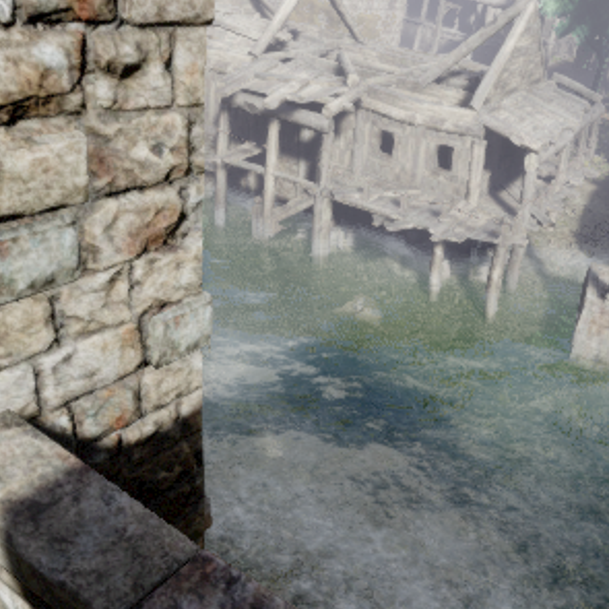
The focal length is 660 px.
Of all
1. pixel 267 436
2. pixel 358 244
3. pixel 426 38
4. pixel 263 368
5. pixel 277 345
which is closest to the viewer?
pixel 267 436

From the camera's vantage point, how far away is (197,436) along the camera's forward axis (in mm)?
4334

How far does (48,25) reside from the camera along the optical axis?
2.69 metres

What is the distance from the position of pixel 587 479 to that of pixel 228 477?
8720 millimetres

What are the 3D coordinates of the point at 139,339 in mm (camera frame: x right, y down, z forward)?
(-861, 215, 3628)

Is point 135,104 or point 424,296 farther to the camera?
point 424,296

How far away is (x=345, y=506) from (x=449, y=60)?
62.1ft

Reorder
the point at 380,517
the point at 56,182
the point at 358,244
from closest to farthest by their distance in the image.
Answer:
the point at 56,182 < the point at 380,517 < the point at 358,244

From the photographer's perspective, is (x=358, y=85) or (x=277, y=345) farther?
(x=358, y=85)

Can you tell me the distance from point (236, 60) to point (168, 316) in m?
26.4

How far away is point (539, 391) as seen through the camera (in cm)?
1882

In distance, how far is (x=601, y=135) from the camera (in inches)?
1434

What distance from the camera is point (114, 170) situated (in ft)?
10.3

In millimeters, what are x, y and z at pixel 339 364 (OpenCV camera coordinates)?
(1079, 1867, 19539)

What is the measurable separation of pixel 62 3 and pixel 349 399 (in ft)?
51.7

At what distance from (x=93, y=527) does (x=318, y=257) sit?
928 inches

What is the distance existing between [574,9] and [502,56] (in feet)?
60.4

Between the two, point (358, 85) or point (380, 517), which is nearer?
point (380, 517)

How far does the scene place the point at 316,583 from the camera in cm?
1152

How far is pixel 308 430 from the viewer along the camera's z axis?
16402mm

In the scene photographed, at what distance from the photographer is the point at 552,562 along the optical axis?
12.6m

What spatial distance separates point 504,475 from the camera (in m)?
15.2

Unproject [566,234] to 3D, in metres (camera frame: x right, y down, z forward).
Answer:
(11.08, -2.82, 27.75)
